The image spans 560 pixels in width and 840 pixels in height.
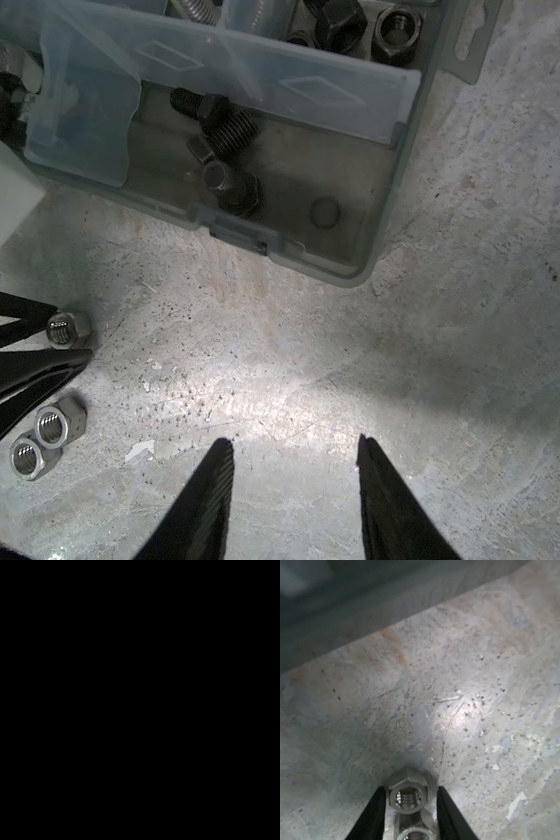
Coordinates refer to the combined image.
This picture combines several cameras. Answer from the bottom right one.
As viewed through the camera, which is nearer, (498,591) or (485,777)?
(498,591)

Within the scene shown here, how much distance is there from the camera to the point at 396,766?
0.092 m

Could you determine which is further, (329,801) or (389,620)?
(329,801)

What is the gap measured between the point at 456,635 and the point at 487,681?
0.028 m

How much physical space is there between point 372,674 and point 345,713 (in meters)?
0.024

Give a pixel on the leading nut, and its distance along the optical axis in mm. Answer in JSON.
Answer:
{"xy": [407, 798], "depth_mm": 90}

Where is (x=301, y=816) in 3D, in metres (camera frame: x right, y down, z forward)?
(-0.073, 0.067, 0.092)

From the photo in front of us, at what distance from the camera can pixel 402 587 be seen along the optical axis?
0.226ft

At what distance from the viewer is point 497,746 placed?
98 mm

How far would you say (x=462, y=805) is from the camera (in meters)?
0.106

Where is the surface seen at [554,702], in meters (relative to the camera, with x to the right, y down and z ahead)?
(0.078, 0.001, 0.096)

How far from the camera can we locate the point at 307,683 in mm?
74

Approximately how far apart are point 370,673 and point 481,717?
0.214ft

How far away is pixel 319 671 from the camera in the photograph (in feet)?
0.242

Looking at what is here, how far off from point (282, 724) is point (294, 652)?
36 mm

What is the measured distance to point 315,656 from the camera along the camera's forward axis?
7.1 centimetres

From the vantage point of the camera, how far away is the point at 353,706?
80 millimetres

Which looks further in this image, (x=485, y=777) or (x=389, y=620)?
(x=485, y=777)
